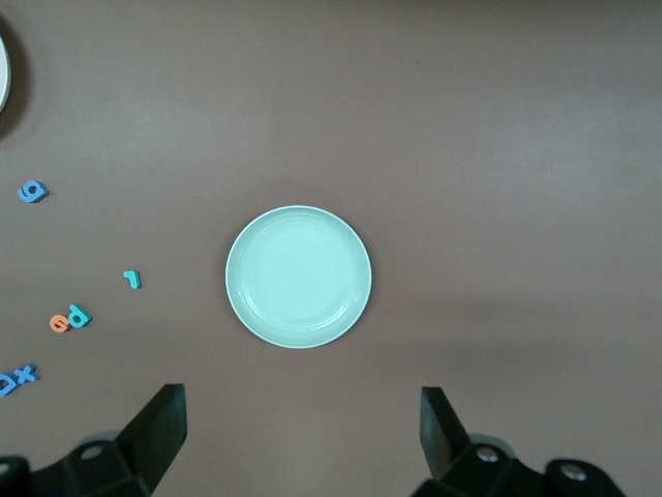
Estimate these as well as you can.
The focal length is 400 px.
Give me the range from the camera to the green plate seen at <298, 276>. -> About 565 mm
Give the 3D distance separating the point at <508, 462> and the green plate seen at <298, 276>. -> About 474 mm
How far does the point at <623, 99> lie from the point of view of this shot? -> About 548 mm
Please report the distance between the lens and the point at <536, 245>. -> About 570 mm
